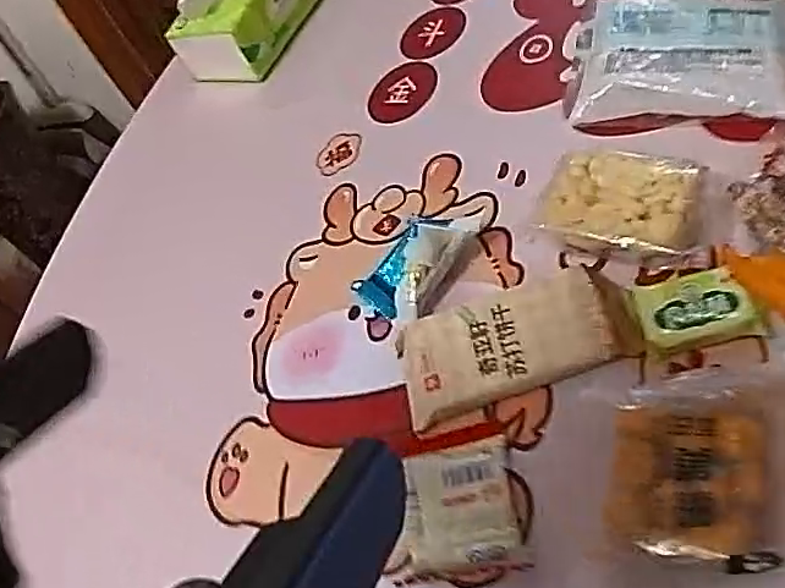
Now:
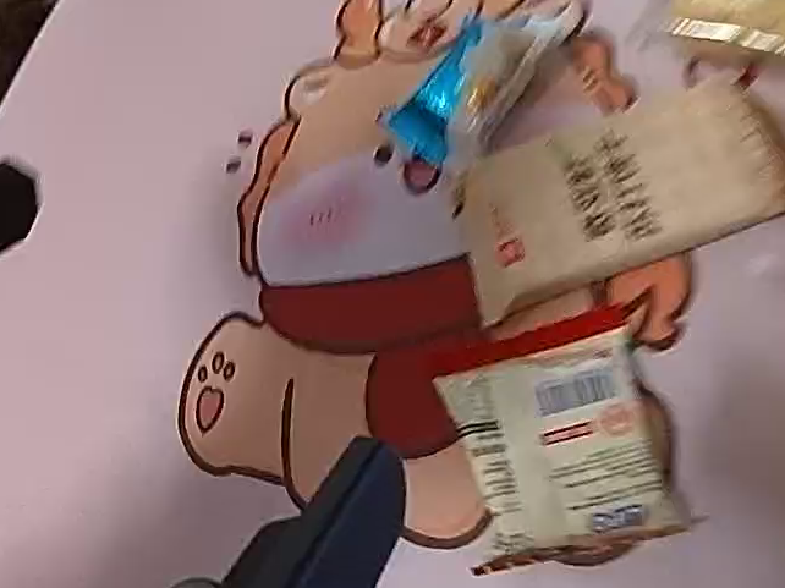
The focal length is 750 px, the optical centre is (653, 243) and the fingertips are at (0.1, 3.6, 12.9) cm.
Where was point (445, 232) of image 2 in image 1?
[393, 368]
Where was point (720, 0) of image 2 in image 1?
[577, 208]
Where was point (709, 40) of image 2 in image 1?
[570, 238]
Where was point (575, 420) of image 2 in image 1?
[466, 492]
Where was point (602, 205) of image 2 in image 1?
[492, 353]
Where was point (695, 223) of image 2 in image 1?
[552, 365]
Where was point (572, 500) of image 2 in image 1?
[460, 542]
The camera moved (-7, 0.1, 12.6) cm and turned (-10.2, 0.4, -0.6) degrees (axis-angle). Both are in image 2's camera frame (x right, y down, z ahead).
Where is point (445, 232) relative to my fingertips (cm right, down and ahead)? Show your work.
Match in image 1: (393, 368)
Lens distortion: too large to triangulate
Estimated depth: about 28.4 cm
Right of the camera: about -8.1 cm
Down from the camera: about -0.4 cm
Offset = (right, down, depth) - fingertips = (-8.1, -0.4, 28.4) - (0.1, 3.6, 12.9) = (-8.2, -4.0, 15.5) cm
Between the fingers? no
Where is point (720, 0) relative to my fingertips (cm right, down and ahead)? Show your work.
Match in image 1: (577, 208)
Lens distortion: small
Without the rotation = (577, 208) rotated by (10.2, -0.4, 0.6) degrees = (571, 71)
Disparity in x = 571 - 720 = -149 px
Pixels from centre = 571 - 653 = -82 px
Depth = (focal length * move right - pixels from centre * move ahead) / disparity = (750 * (-7) - (-82) * 12.6) / (-149) = (-5250 - (-1033.2)) / (-149) = -4216.8 / (-149) = 28.3 cm
Right of the camera: about 2.7 cm
Down from the camera: about -9.5 cm
Offset = (right, down, depth) - fingertips = (2.7, -9.5, 28.3) - (0.1, 3.6, 12.9) = (2.6, -13.1, 15.4) cm
Between the fingers? no
